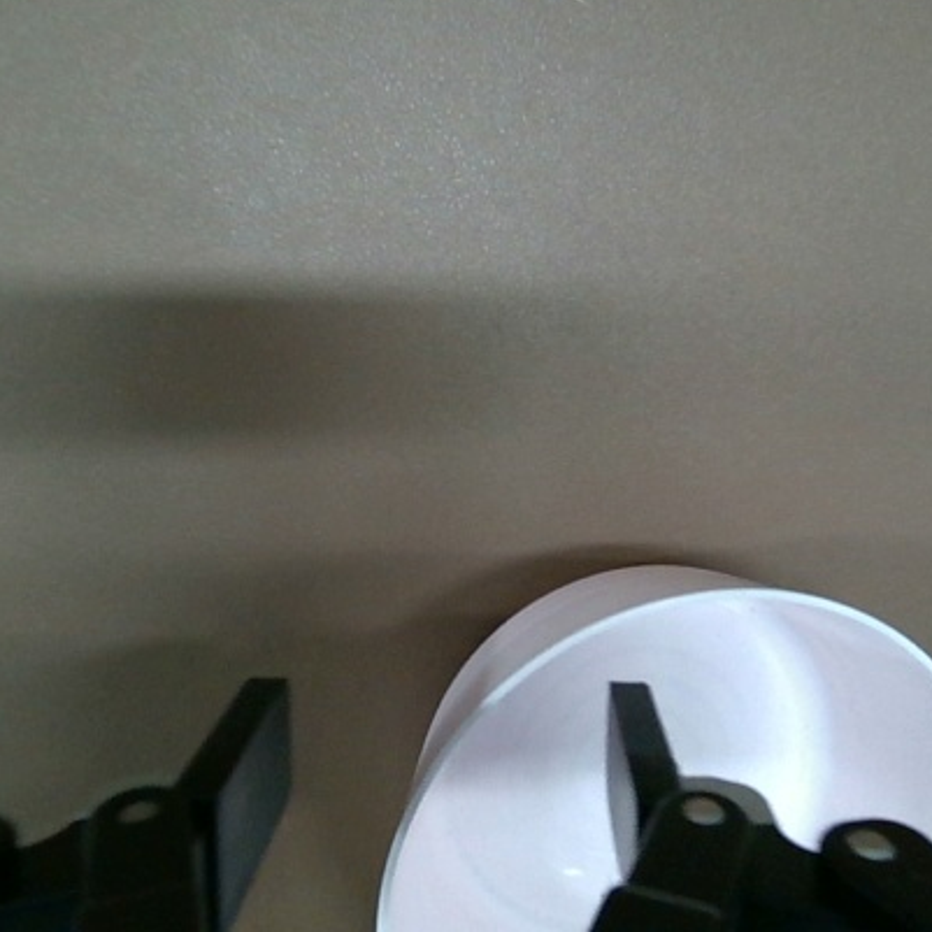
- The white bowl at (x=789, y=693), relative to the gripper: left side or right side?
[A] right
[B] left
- A
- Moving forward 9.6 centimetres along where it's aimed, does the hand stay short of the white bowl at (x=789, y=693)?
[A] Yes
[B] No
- B
